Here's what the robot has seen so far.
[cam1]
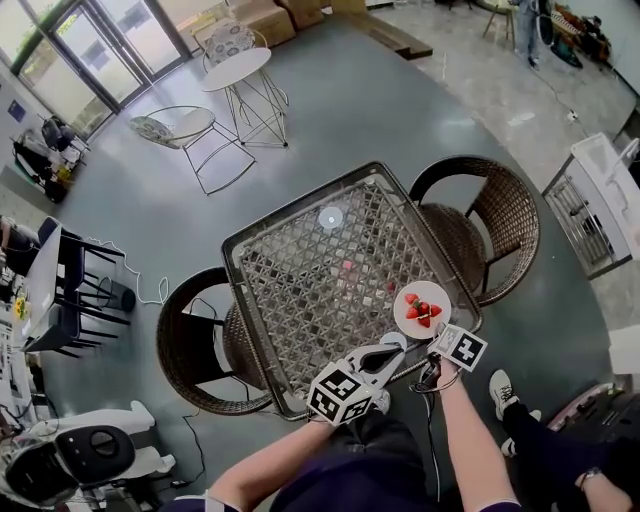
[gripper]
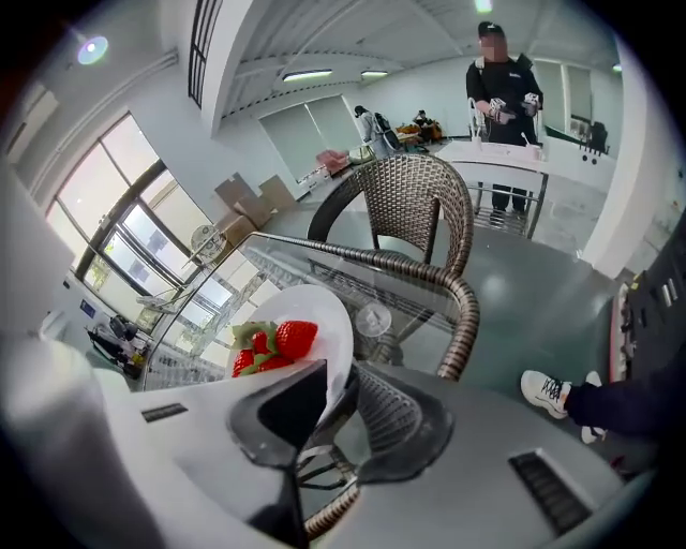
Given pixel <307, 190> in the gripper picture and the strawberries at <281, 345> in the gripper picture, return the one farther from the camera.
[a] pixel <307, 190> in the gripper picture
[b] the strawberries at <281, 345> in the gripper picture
a
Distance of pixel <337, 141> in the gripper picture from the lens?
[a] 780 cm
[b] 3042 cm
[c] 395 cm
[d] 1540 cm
c
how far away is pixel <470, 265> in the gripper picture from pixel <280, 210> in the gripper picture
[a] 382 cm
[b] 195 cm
a
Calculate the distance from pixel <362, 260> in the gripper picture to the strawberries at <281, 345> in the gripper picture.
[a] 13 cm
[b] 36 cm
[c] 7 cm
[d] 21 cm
a
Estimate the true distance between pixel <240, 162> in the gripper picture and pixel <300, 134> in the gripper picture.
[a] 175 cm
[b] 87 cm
a
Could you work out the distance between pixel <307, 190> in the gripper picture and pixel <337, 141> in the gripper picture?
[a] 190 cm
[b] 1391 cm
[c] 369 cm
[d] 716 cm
a
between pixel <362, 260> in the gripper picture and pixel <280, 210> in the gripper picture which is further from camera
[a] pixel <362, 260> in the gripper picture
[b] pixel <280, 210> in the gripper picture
b
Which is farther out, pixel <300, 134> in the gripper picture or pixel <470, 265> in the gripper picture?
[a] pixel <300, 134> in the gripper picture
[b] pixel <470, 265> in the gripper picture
a
